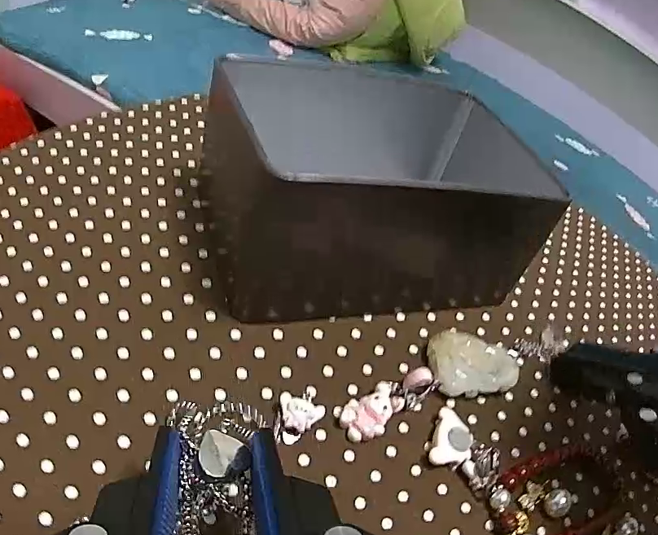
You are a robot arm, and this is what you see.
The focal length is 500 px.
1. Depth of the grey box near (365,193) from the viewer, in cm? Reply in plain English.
The picture puts the grey box near (365,193) at a depth of 15.9 cm.
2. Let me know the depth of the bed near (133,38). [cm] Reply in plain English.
The camera sees the bed near (133,38) at a depth of 104.4 cm.
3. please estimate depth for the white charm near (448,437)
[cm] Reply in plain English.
The white charm near (448,437) lies at roughly 17.3 cm from the camera.
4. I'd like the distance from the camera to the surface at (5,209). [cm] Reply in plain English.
The depth of the surface at (5,209) is 19.3 cm.
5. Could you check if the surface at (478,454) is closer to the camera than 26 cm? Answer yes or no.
yes
